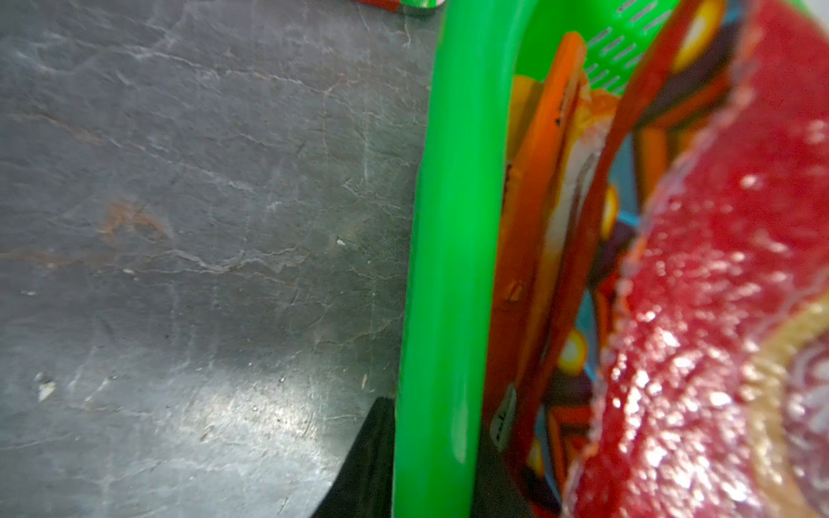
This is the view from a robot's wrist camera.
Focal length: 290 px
Question: How far away along the pointing direction is the orange candy pack at (542, 180) from the gripper fingertips in metres? Digits only.
Answer: 0.043

Question: Camera frame question: should the TCP go up or down to point at the orange candy pack at (542, 180)?
Answer: up

Question: Seen from my wrist camera, is the glossy red candy bag at (718, 292) above or below my line, and how far in metres? Digits only. Positive means up.
Answer: 0.057

Question: Which way must you shift to be aligned with the orange candy pack at (542, 180): left or right?
Answer: right

Question: How far does the camera sit from the glossy red candy bag at (718, 292) in metres? Digits only.
Answer: 0.054

